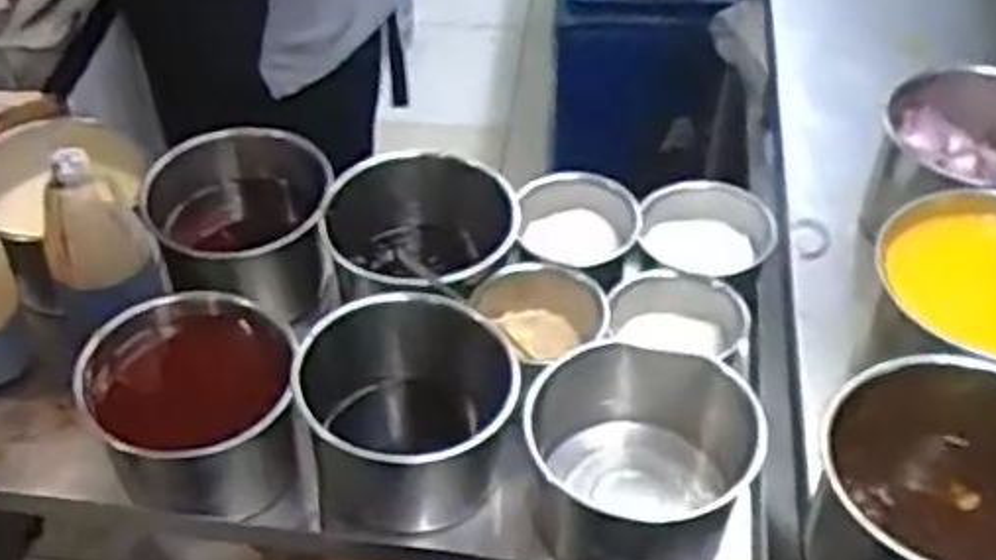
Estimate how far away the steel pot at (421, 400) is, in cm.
94.8
